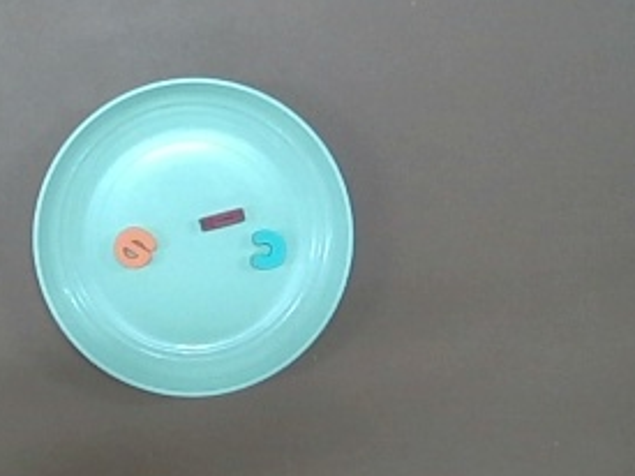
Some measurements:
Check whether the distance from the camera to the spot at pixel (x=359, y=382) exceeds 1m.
no

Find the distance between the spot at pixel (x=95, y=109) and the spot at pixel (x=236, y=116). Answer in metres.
about 0.089m

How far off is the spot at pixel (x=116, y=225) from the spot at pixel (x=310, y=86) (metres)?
about 0.153m

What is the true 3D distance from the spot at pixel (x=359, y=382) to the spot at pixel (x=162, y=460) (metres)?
about 0.139m

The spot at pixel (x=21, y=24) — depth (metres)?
about 0.537m

